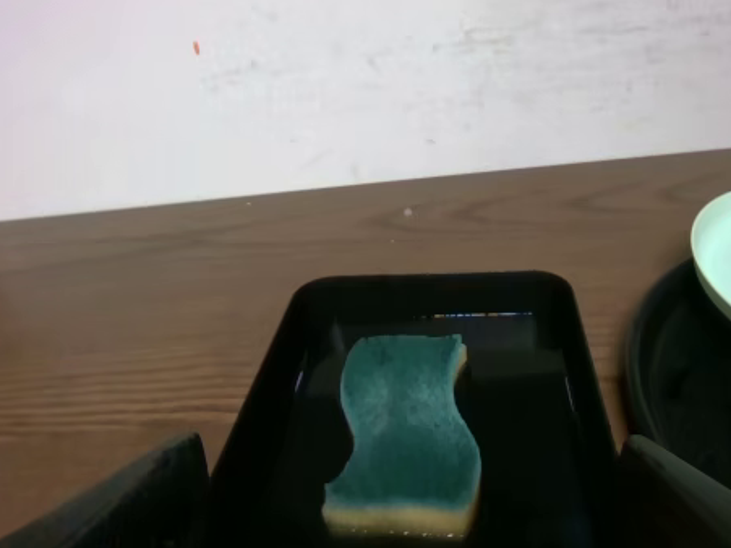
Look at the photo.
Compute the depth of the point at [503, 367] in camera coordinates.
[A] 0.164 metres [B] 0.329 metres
[B] 0.329 metres
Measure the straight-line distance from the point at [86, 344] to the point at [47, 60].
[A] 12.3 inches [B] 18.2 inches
[A] 12.3 inches
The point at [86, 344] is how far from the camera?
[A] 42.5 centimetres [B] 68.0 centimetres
[A] 42.5 centimetres
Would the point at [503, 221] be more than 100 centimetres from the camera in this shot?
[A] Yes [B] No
[B] No
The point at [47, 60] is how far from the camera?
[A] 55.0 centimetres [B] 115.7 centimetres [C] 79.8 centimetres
[A] 55.0 centimetres
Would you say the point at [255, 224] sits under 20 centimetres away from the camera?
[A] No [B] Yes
[A] No
